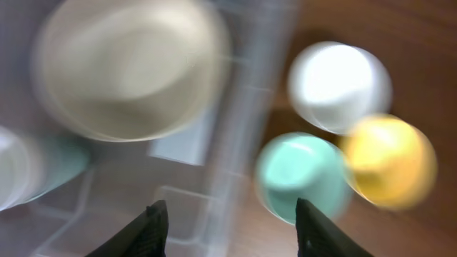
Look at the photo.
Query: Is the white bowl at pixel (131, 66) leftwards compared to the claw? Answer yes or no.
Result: Yes
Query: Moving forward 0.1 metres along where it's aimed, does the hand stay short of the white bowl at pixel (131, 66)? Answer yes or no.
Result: Yes
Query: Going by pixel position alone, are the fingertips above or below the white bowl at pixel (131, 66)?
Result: Below
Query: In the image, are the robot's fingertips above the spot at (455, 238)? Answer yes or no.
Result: Yes
